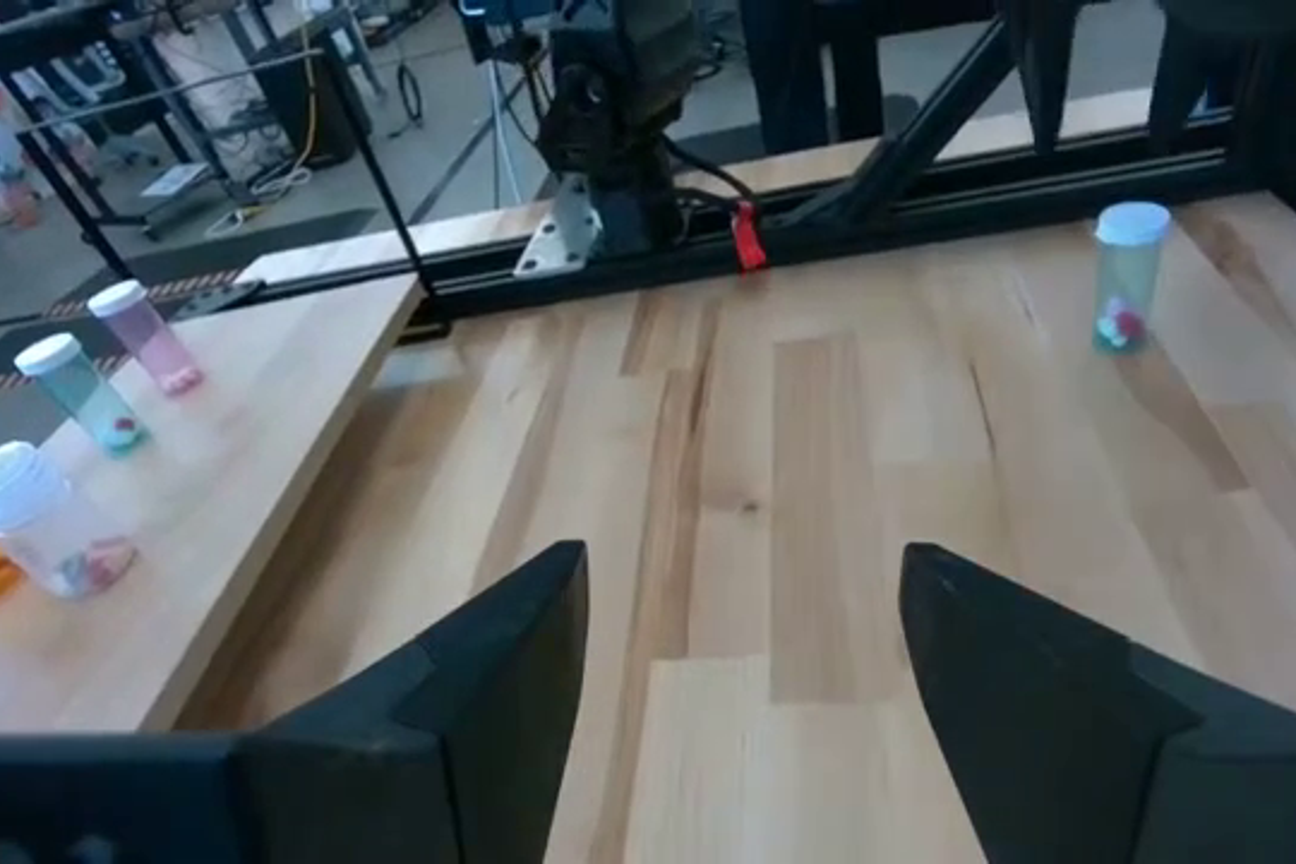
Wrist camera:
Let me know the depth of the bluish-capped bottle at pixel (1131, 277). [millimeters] 343 mm
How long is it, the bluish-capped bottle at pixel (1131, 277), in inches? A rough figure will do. 3 in
